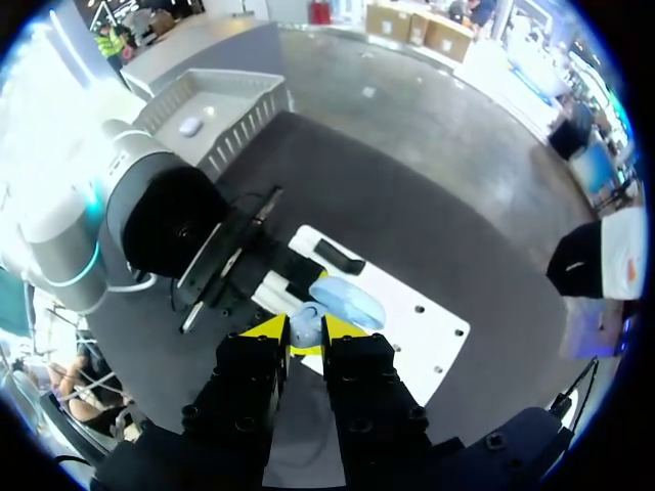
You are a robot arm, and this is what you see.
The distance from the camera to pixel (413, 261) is 10.9 inches.
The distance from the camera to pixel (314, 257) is 11.1 inches.
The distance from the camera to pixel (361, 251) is 11.2 inches.
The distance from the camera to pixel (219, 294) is 5.3 inches.
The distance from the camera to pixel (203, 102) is 16.1 inches.
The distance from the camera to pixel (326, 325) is 4.2 inches.
